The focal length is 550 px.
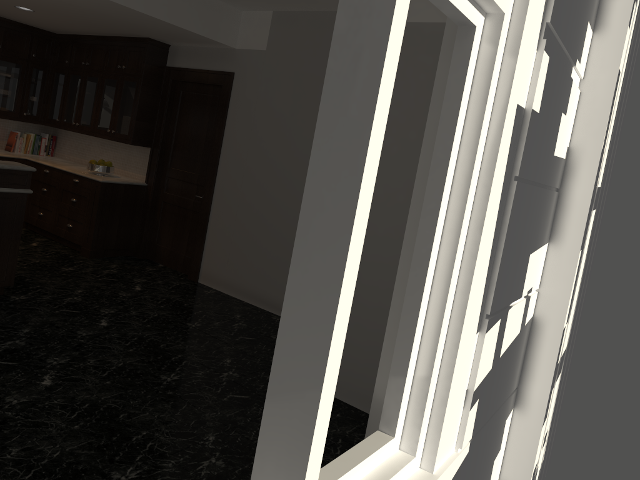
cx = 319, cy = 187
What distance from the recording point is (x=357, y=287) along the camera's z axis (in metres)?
3.75

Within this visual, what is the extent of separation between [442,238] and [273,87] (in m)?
4.03

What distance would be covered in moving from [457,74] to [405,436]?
1263 millimetres

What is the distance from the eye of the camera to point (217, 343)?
439cm

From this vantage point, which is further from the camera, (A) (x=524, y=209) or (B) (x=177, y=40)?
(B) (x=177, y=40)

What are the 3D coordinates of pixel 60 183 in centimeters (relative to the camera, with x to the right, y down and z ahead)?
(-313, -5, 668)

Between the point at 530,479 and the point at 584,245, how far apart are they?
4.13 ft

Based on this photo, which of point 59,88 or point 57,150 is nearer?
point 59,88

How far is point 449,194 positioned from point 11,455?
2.31 meters

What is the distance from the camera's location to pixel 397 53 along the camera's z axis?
127 centimetres

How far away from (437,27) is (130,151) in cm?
464

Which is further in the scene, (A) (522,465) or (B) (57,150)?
(B) (57,150)

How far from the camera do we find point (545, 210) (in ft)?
8.72

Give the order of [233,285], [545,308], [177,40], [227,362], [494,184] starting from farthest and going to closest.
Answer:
[177,40], [233,285], [227,362], [545,308], [494,184]

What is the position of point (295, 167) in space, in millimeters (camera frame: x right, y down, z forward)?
(-236, -203, 5417)

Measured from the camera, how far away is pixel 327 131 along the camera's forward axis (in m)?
1.31

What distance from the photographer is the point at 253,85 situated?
5.80 metres

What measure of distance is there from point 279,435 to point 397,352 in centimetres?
68

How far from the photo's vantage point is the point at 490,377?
7.61 ft

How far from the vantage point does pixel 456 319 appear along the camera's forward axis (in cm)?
193

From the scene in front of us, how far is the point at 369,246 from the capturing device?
372cm

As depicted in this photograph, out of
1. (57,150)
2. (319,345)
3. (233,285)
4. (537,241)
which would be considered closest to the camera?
(319,345)

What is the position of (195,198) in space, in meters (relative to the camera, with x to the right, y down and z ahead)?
(-1.43, 0.12, 6.34)
